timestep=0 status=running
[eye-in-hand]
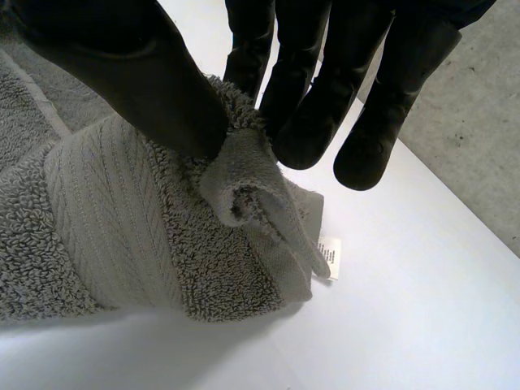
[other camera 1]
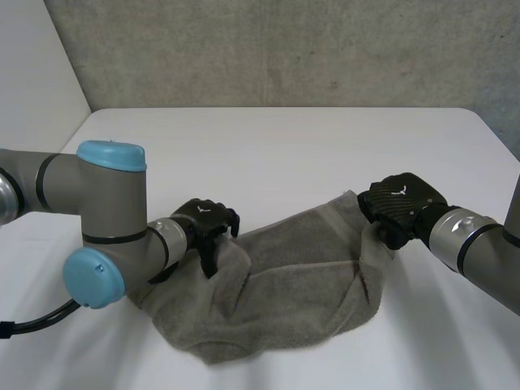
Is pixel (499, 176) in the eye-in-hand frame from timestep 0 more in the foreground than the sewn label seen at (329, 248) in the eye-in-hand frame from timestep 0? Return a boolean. false
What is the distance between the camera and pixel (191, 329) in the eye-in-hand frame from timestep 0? 18.9 cm
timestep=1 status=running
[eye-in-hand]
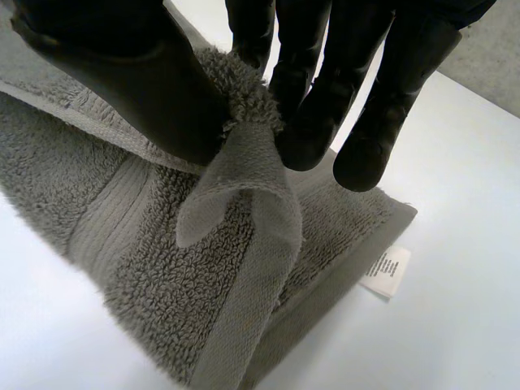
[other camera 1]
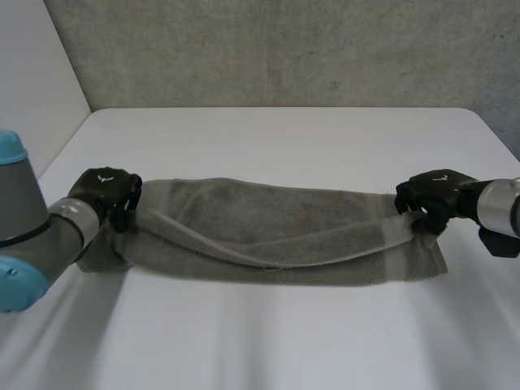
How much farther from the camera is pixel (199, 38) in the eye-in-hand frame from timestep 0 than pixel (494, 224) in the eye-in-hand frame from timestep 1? 20.6 cm
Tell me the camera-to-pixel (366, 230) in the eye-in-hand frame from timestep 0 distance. 34.3 cm
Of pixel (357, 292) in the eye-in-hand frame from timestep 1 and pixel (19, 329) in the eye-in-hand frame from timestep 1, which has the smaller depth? pixel (19, 329) in the eye-in-hand frame from timestep 1
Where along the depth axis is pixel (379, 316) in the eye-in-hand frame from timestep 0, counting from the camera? 26.5 cm
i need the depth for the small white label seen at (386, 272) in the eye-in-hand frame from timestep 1 22.6 cm
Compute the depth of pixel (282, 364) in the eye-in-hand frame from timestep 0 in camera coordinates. 19.7 cm
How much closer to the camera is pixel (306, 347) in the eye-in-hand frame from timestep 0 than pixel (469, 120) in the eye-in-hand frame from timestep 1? 23.6 cm
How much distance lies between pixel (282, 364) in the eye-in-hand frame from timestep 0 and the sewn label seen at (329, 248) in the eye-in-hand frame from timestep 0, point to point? 12.3 cm
